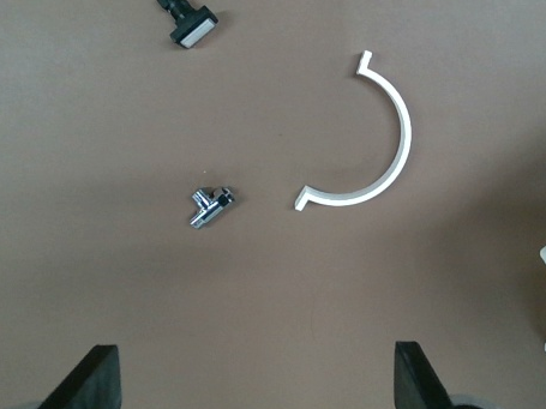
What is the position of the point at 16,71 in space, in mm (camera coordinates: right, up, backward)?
(-297, 154, -537)

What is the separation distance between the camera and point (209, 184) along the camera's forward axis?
558 millimetres

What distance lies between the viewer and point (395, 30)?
50.0cm

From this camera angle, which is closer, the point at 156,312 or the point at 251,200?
the point at 251,200

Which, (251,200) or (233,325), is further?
(233,325)

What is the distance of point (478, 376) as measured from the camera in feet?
1.98

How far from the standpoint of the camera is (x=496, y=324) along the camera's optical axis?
0.58 meters

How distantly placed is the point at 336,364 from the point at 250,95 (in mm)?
358

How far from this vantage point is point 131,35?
20.42 inches

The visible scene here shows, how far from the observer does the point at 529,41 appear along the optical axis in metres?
0.49

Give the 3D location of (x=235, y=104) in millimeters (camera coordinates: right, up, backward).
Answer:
(-43, 115, -532)

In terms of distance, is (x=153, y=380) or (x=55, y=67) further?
(x=153, y=380)

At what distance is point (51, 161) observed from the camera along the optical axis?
562 mm

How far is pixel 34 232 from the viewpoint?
0.59m

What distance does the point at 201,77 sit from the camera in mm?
526

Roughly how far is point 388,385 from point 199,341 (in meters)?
0.25

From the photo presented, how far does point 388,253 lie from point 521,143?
20.2 centimetres

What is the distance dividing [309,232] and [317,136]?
11.7 centimetres

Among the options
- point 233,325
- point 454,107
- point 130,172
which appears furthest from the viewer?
point 233,325

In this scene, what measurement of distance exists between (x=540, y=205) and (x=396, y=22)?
0.28 metres

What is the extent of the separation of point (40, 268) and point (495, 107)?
1.920ft

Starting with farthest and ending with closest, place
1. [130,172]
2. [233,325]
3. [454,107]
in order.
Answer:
[233,325] → [130,172] → [454,107]

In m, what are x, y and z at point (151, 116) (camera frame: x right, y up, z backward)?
(-0.141, 0.102, -0.541)
